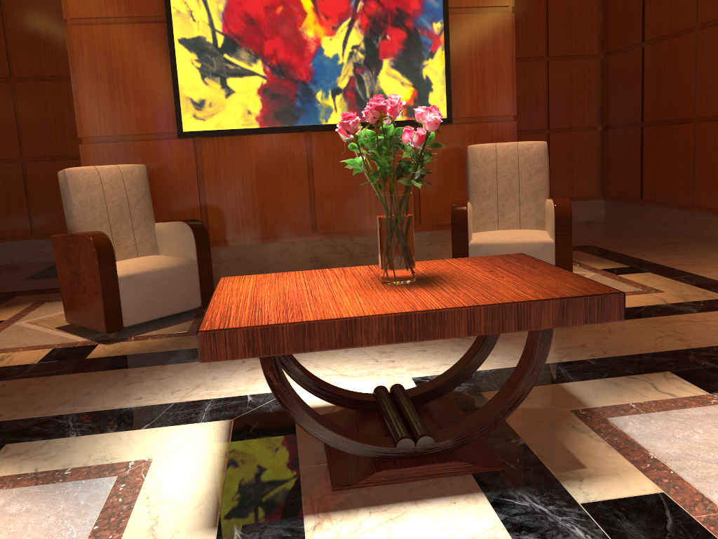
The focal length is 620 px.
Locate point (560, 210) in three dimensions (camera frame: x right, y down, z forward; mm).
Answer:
(1238, -207, 3815)

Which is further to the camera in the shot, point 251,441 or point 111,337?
point 111,337

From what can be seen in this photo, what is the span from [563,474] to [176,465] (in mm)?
1196

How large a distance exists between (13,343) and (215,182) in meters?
1.69

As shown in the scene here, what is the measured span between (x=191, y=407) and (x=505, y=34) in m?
3.59

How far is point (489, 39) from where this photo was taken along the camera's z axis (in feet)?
15.3

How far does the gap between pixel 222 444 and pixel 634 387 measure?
5.13ft

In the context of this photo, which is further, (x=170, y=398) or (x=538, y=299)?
(x=170, y=398)

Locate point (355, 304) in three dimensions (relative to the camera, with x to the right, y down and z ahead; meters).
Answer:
(-0.01, 0.17, 1.75)

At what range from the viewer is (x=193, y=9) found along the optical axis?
14.1 feet

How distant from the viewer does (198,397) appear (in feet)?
8.38

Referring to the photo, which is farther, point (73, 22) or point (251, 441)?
point (73, 22)

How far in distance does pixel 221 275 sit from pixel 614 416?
3174mm

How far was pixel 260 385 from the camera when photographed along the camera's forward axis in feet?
8.69

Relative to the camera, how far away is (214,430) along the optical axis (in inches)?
88.0

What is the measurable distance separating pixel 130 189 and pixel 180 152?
0.61m

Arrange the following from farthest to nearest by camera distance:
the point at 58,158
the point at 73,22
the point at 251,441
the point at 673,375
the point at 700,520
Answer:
the point at 58,158
the point at 73,22
the point at 673,375
the point at 251,441
the point at 700,520

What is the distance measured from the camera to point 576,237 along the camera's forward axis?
20.2ft

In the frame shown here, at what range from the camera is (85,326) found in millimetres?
3598

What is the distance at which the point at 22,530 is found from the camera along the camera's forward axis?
168cm

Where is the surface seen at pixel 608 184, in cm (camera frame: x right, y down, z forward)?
(287, -69, 715)

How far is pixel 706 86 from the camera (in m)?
5.43

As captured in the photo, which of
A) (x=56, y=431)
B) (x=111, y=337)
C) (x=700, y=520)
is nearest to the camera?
(x=700, y=520)
